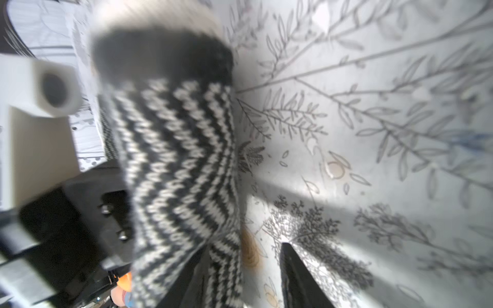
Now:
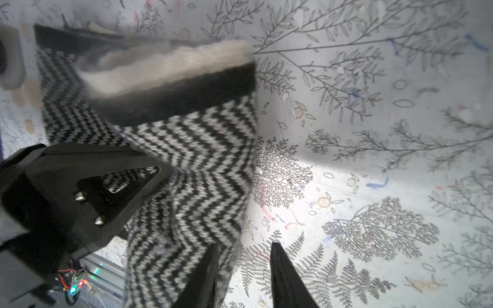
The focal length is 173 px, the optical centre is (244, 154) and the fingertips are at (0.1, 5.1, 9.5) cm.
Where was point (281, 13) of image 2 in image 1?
[293, 19]
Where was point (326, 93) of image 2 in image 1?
[390, 141]
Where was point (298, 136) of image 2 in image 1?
[339, 208]
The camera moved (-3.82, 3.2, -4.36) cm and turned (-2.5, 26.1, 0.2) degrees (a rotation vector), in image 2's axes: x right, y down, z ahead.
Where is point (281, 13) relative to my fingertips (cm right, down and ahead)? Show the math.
Match in image 1: (293, 19)
Lens distortion: small
Without the rotation = (293, 19) rotated by (2.5, -26.1, -0.2) degrees = (212, 10)
Shift in x = 212 − 281 = -69 px
Pixels from centre = 212 − 244 = -32 px
Depth = (focal length × move right − pixels from centre × move ahead) ÷ shift = (173 × (-3.82) − (-32) × (-4.36)) ÷ (-69) = (-660.86 − 139.52) ÷ (-69) = -800.38 ÷ (-69) = 11.6 cm
Right of the camera ≈ 2.5 cm
Down from the camera ≈ -8.8 cm
Offset = (right, down, depth) − fingertips = (2.5, -8.8, 11.6) − (0.1, 5.1, 9.5) = (2.4, -13.9, 2.1) cm
Would the fingertips close on that exact spot? no
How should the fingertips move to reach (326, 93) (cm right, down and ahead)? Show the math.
Match in image 1: (390, 141)
Lens distortion: small, but non-square pixels can throw off triangulation
Depth by eye ≈ 12.1 cm
Right of the camera ≈ 5.8 cm
Down from the camera ≈ -3.9 cm
Offset = (right, down, depth) − fingertips = (5.8, -3.9, 12.1) − (0.1, 5.1, 9.5) = (5.7, -9.0, 2.6) cm
Would the fingertips close on that exact spot? no
